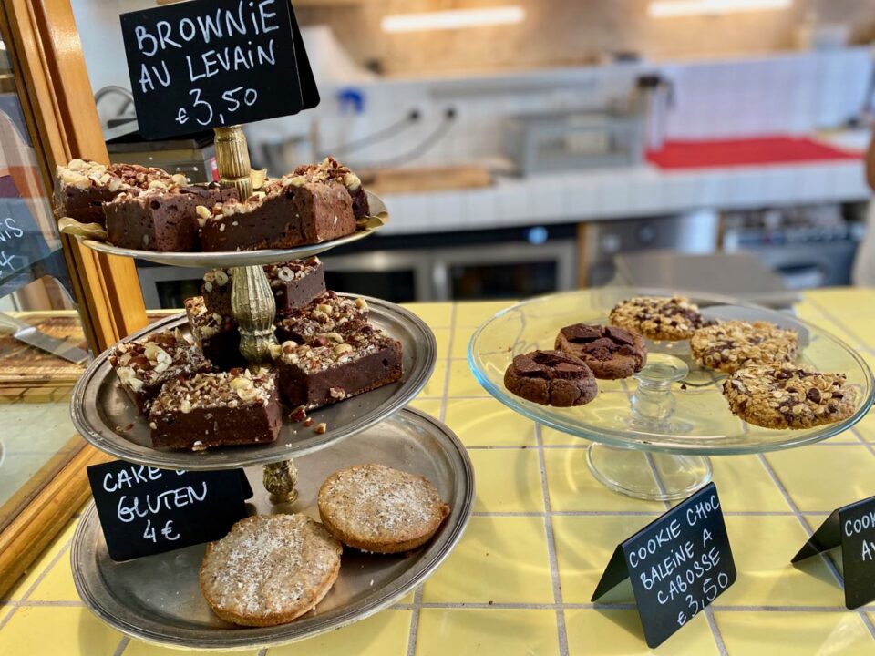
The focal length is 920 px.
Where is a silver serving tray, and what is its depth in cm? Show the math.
Location: (292, 442)
Opposite edges: (78, 431), (431, 371)
Span in pixels = √((431 − 78)² + (431 − 371)²) = 358 px
Actual span ≈ 24.4 cm
Distance = focal length × actual span ÷ span in pixels = 920 × 24.4 ÷ 358 = 62.7 cm
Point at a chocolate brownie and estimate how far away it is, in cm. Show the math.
Location: (283, 214)
Opposite edges: (200, 232), (352, 199)
Span in pixels = √((352 − 200)² + (232 − 199)²) = 156 px
Actual span ≈ 9.6 cm
Distance = focal length × actual span ÷ span in pixels = 920 × 9.6 ÷ 156 = 56.6 cm
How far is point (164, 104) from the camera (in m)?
0.565
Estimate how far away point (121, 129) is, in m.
0.716
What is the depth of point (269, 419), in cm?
60.0
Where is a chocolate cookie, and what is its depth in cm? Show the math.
Location: (787, 396)
Opposite edges: (723, 391), (853, 401)
Span in pixels = √((853 − 723)² + (401 − 391)²) = 130 px
Actual span ≈ 9.9 cm
Distance = focal length × actual span ÷ span in pixels = 920 × 9.9 ÷ 130 = 70.1 cm
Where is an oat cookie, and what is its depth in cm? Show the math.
Location: (270, 568)
Opposite edges: (204, 592), (341, 547)
Span in pixels = √((341 − 204)² + (592 − 547)²) = 144 px
Actual span ≈ 9.7 cm
Distance = focal length × actual span ÷ span in pixels = 920 × 9.7 ÷ 144 = 62.0 cm
